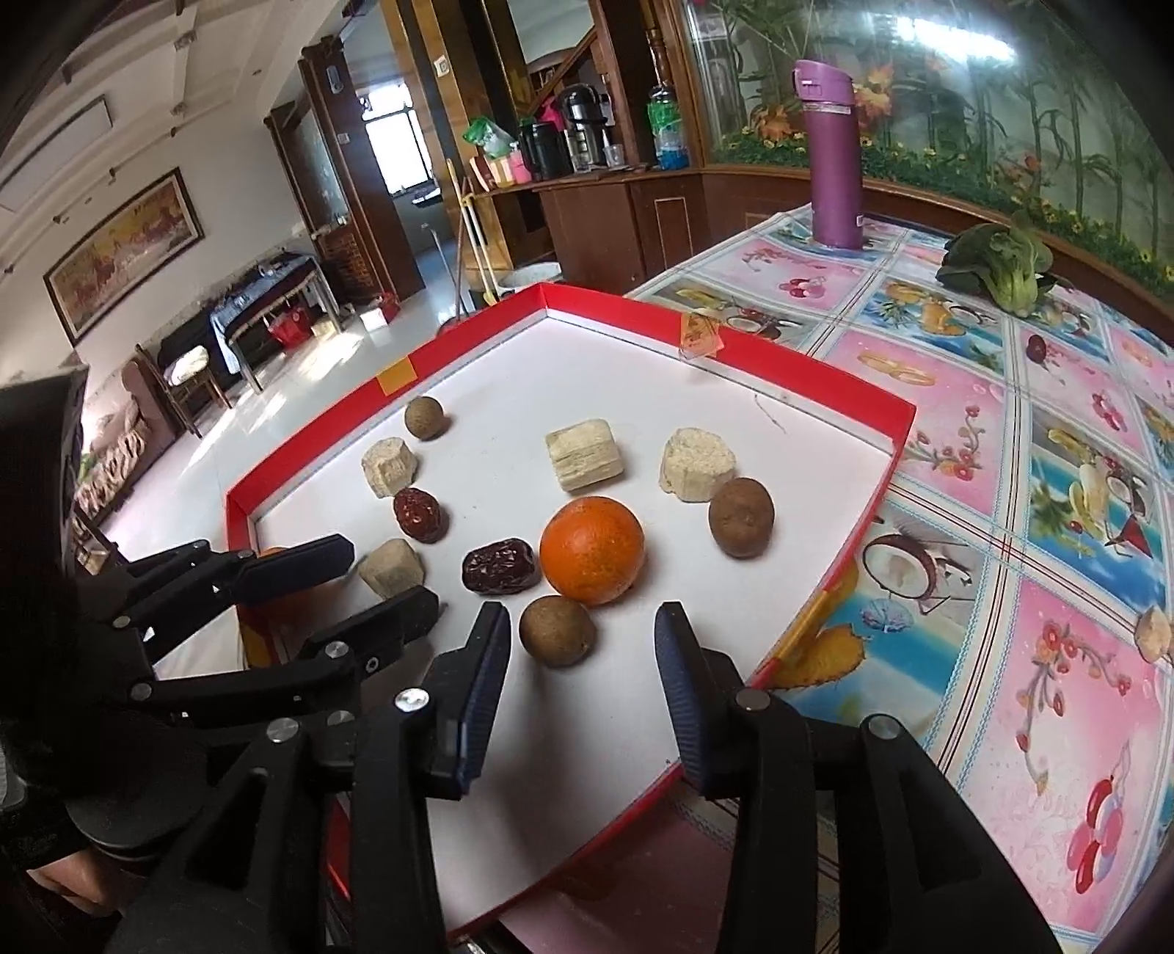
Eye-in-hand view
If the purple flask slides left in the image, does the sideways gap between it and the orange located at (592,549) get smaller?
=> Yes
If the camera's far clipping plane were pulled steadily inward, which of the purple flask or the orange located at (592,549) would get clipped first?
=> The purple flask
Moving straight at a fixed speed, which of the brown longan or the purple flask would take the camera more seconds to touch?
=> The purple flask
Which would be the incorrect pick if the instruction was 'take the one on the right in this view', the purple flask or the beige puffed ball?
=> The beige puffed ball
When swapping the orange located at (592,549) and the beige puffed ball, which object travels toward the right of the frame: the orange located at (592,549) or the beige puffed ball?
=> The beige puffed ball
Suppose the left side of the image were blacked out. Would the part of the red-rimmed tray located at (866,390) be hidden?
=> No
